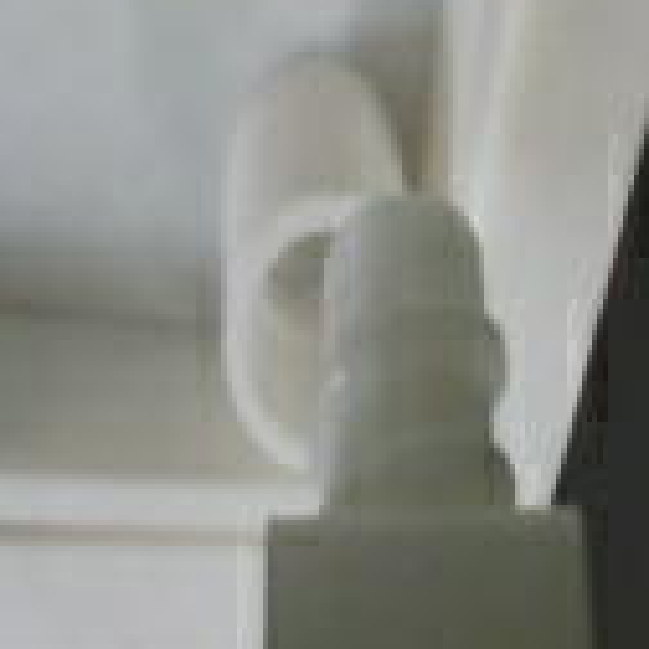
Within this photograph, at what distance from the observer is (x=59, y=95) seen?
14.5 cm

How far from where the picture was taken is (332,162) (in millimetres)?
133

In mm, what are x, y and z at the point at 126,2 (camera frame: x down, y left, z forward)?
(-30, 33, 140)

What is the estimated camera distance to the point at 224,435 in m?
0.15

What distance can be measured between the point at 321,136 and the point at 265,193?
0.01 metres

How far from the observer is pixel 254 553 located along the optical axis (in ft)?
0.50

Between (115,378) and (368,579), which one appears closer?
(368,579)

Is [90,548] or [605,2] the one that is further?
[90,548]

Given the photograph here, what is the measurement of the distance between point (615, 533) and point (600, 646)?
2.4 centimetres

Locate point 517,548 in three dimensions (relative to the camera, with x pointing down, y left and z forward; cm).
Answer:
(1.2, -1.8, 7.4)

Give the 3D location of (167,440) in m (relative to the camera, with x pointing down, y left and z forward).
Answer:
(0.012, 0.029, 0.152)

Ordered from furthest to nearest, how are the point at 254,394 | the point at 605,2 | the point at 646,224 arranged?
the point at 646,224 → the point at 254,394 → the point at 605,2

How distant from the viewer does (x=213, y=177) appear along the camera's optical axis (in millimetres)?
152

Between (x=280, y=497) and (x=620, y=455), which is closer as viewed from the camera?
(x=280, y=497)

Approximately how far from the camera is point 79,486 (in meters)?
0.15

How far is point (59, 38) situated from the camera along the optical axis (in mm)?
142

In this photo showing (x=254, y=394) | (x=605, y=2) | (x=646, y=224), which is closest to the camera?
(x=605, y=2)

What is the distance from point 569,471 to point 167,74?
0.10 meters

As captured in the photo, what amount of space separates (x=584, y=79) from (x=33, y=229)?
9.8 centimetres

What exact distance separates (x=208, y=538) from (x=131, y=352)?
2.6cm

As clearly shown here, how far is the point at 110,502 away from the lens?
0.15 meters

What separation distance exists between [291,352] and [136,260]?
0.105 ft

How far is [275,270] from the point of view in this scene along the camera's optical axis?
14.9 cm
